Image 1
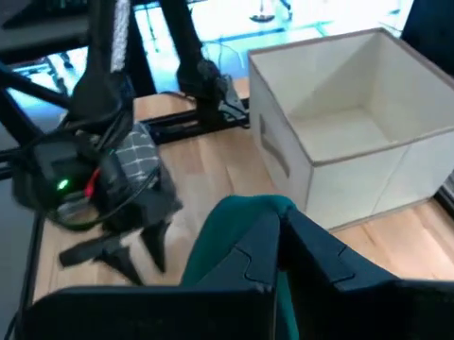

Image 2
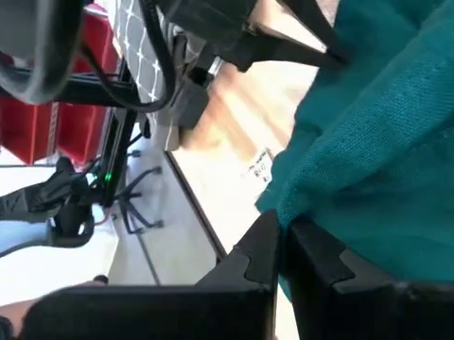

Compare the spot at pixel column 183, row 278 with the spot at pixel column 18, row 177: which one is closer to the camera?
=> The spot at pixel column 183, row 278
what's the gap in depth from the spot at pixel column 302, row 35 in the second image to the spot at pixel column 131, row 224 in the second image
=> 94.1 inches
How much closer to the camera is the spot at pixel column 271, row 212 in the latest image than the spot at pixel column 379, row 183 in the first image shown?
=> 14.2 inches
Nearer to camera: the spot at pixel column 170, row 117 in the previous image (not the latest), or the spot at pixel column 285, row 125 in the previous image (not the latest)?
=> The spot at pixel column 285, row 125 in the previous image (not the latest)
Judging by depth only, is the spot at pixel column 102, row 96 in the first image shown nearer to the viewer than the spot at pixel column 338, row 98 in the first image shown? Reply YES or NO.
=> YES
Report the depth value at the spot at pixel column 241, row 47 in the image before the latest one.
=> 103.4 inches
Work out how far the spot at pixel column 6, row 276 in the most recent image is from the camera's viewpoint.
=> 102.0 inches
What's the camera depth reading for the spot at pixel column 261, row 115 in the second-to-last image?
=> 22.6 inches
